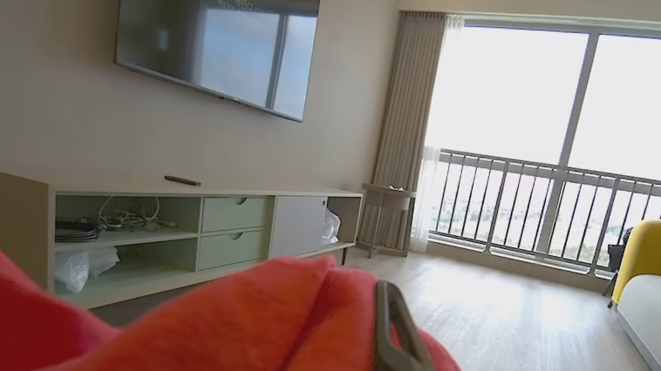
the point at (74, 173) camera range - 1.5 m
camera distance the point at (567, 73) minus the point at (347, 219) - 0.5 m
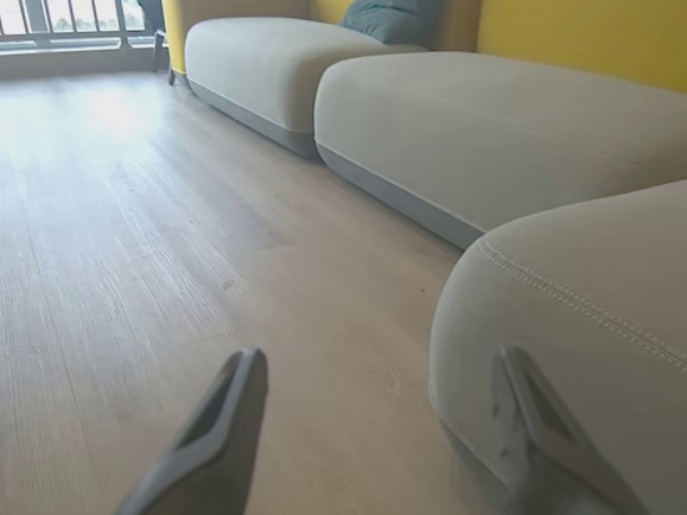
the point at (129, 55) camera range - 3.3 m
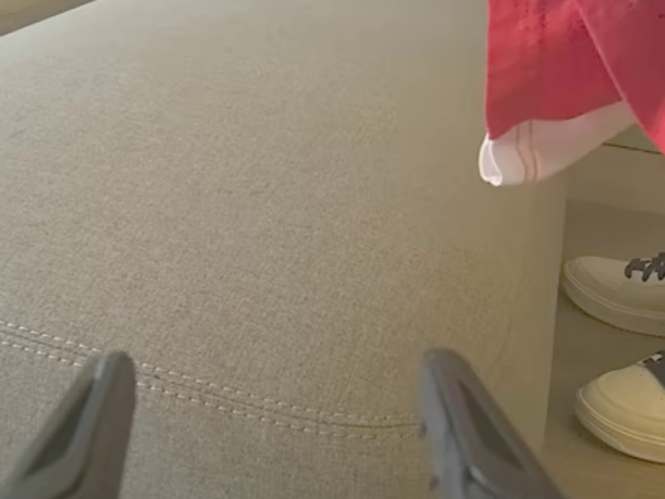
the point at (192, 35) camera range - 0.7 m
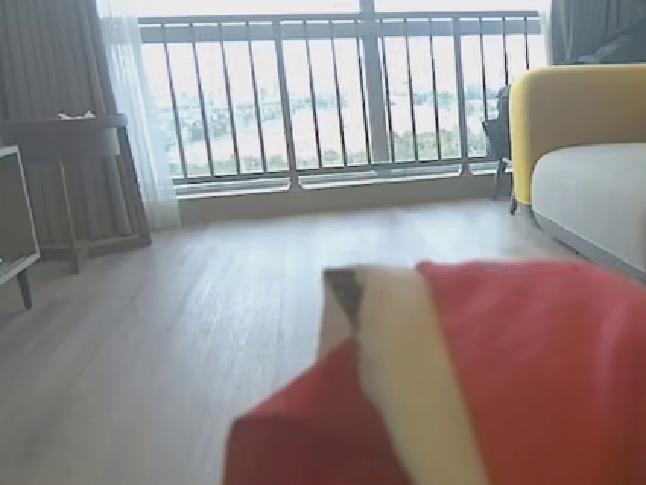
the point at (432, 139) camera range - 3.6 m
